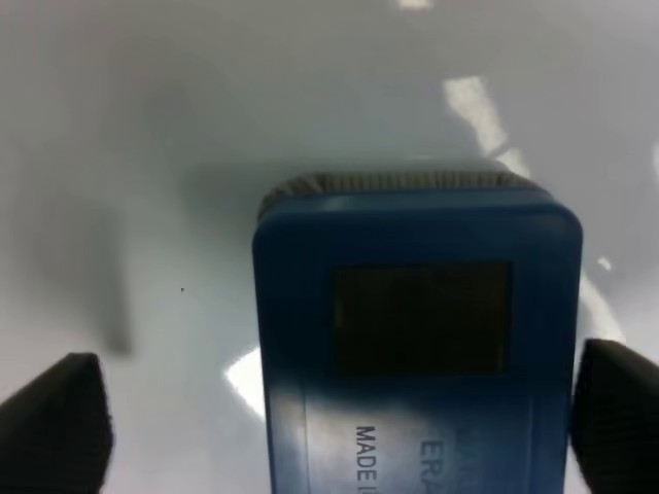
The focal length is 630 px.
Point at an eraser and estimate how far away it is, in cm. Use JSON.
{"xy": [418, 329], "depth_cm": 10.7}
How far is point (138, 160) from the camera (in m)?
0.12
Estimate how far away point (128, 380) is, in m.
0.14
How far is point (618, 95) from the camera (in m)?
0.12
